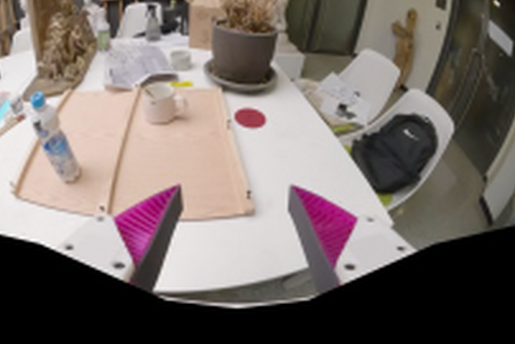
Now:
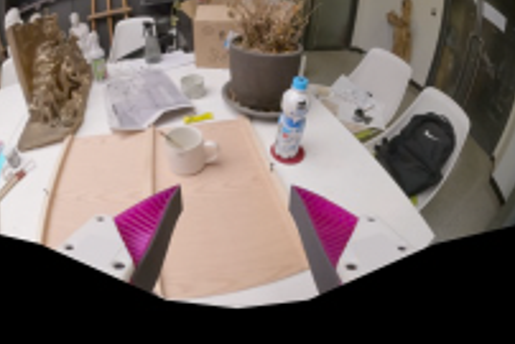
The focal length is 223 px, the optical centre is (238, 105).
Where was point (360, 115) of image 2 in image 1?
[343, 110]
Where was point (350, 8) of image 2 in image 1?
[357, 16]
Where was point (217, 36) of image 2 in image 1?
[210, 21]
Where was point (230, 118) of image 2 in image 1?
[207, 87]
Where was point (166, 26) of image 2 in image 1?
[173, 14]
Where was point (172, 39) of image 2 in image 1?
[176, 25]
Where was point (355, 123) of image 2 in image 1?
[337, 117]
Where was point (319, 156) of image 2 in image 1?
[281, 127]
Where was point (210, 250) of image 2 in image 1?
[159, 182]
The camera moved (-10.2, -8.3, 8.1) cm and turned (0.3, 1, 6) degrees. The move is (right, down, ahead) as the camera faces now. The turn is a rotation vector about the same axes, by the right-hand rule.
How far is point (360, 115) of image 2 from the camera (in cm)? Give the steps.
Match in image 1: (343, 110)
Lens distortion: too large to triangulate
Depth by eye ~ 110.6 cm
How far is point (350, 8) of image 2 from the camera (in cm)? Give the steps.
Match in image 1: (357, 16)
Lens distortion: too large to triangulate
Depth by eye ~ 339.0 cm
